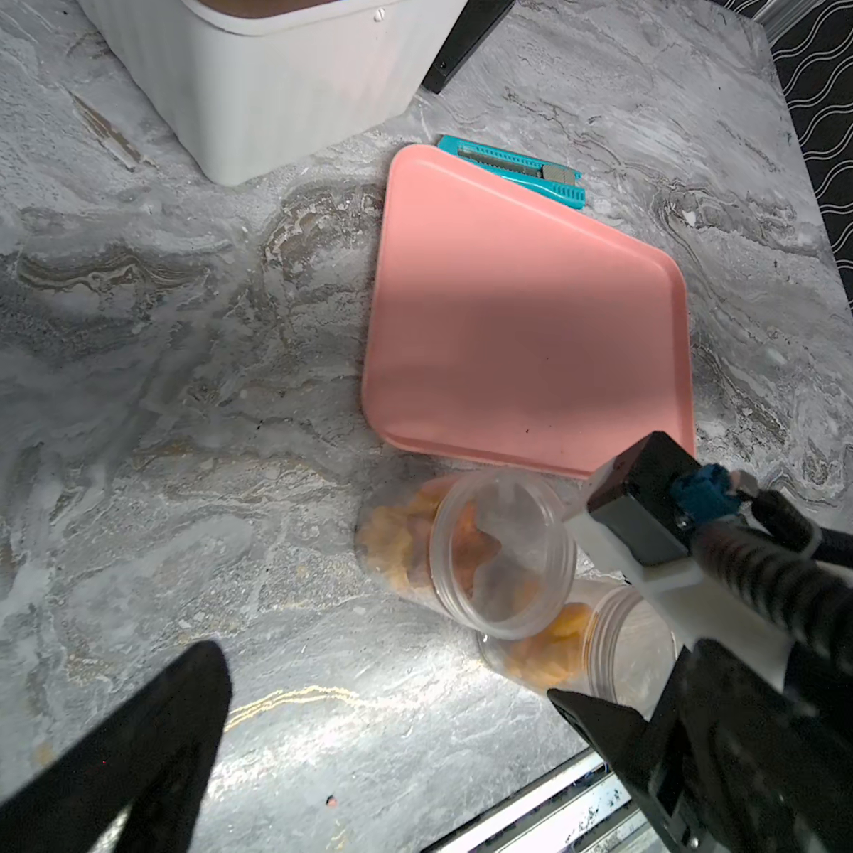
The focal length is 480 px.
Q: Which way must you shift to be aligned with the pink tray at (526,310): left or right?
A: Right
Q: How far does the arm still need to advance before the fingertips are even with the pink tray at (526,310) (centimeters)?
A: ~31.2 cm
